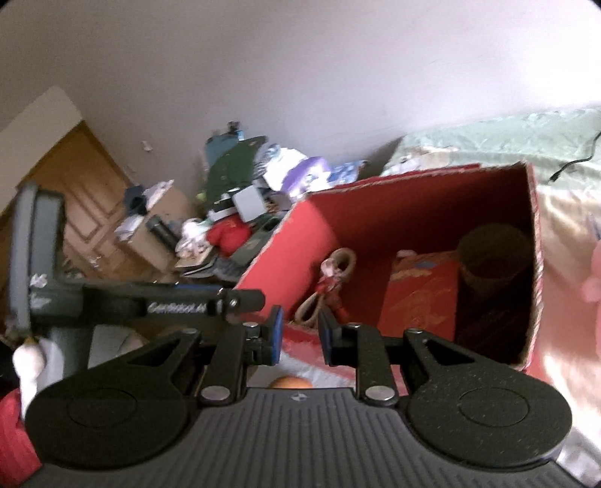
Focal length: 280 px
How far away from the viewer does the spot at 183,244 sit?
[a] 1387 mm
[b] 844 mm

b

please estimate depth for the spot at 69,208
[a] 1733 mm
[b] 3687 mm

a

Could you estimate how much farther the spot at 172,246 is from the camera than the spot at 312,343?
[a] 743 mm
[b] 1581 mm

a

